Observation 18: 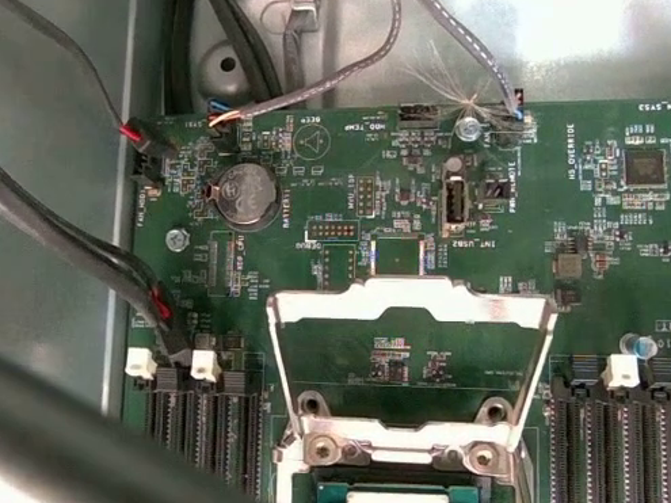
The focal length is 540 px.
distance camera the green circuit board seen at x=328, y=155 About 17.7 cm.
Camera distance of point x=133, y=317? About 17.5 cm from the camera.
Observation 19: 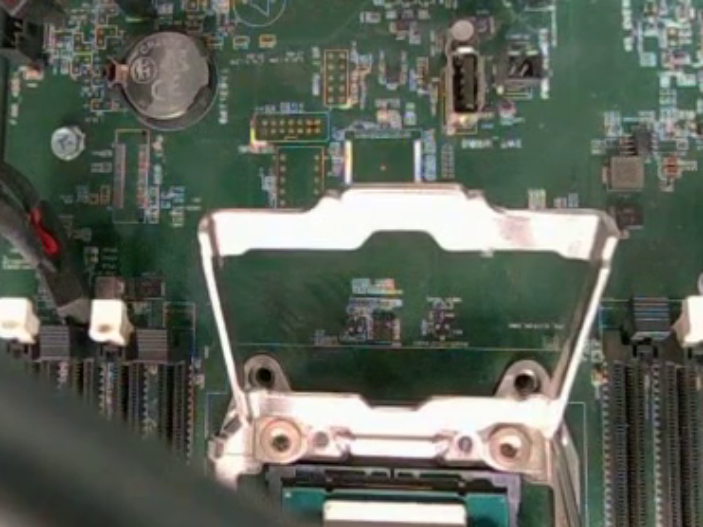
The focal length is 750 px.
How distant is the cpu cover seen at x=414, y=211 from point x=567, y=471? approx 7.8 cm
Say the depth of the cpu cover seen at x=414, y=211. It's about 10.9 cm away.
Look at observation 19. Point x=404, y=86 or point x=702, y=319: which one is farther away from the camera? point x=404, y=86
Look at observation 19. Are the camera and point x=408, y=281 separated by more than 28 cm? No
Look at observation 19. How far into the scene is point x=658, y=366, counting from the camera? It's about 15.8 cm away.
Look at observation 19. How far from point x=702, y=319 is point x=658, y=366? Roughly 1.8 cm.
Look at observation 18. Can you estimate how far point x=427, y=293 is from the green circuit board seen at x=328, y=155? Approximately 8.1 cm.
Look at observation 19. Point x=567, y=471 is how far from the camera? 15.8 cm, roughly.
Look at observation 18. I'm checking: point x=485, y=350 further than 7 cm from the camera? Yes
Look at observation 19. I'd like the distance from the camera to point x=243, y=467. 16.0 cm.
